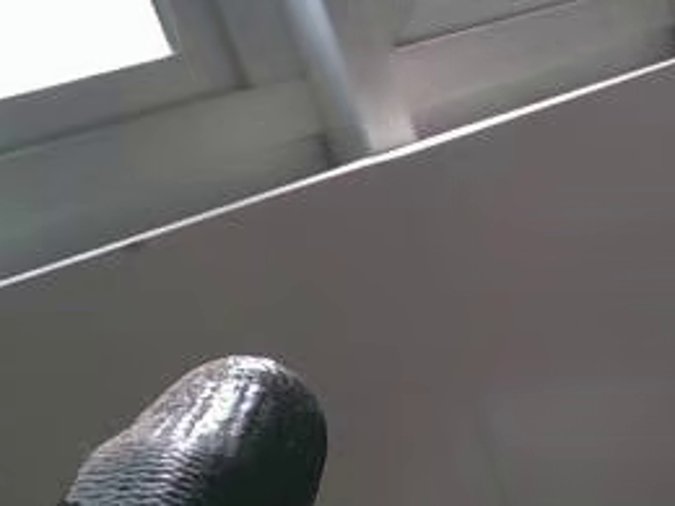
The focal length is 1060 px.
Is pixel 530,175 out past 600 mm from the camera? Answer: no
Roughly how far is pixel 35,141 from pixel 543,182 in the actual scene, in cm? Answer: 16.6 cm
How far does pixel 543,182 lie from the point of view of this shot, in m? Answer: 0.343 m
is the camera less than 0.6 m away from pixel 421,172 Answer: yes
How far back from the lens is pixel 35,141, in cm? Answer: 36.5 cm
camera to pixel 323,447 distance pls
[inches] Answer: 4.2 in
